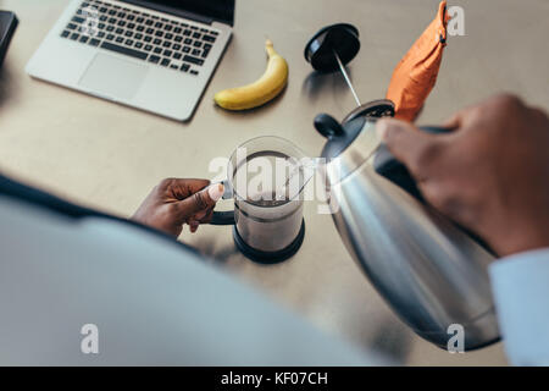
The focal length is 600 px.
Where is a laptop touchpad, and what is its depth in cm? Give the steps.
Position in the image: (114, 77)
Opposite edges: (82, 76), (144, 78)
Apparent size = √((144 - 82)² + (78 - 76)²) = 62 px
Actual size ≈ 10.1 cm
Distance = focal length · actual size / apparent size = 600 · 10.1 / 62 = 97.7 cm
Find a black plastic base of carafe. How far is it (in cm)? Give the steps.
Position in the image: (269, 254)
Opposite edges: (239, 249), (300, 246)
Apparent size = √((300 - 239)² + (249 - 246)²) = 61 px
Actual size ≈ 8.5 cm
Distance = focal length · actual size / apparent size = 600 · 8.5 / 61 = 83.6 cm
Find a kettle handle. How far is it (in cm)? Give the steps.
Position in the image: (406, 179)
Opposite edges: (380, 144), (495, 254)
Apparent size = √((495 - 380)² + (254 - 144)²) = 159 px
Actual size ≈ 15.2 cm
Distance = focal length · actual size / apparent size = 600 · 15.2 / 159 = 57.4 cm
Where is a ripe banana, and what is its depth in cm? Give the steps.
Position in the image: (259, 86)
Opposite edges: (227, 109), (286, 62)
Apparent size = √((286 - 227)² + (109 - 62)²) = 75 px
Actual size ≈ 11.8 cm
Distance = focal length · actual size / apparent size = 600 · 11.8 / 75 = 94.4 cm
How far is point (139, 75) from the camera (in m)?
0.97
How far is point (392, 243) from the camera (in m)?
0.59
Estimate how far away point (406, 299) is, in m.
0.61
